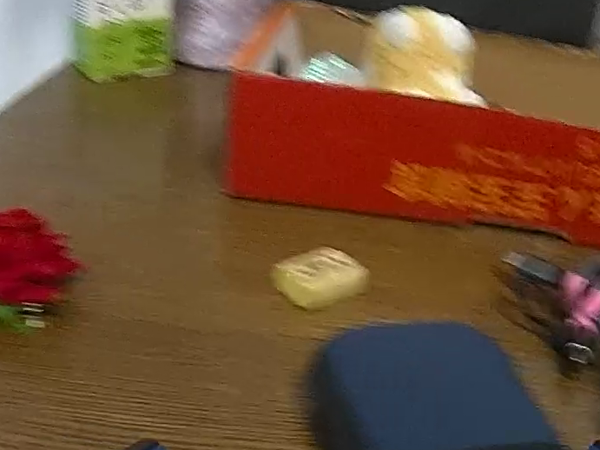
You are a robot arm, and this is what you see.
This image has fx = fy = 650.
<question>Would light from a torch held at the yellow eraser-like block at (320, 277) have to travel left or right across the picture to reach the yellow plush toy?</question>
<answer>right</answer>
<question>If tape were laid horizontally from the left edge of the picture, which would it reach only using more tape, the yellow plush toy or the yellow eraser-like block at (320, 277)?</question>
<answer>the yellow plush toy</answer>
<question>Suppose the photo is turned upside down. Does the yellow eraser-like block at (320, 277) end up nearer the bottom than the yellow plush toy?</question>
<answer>no</answer>
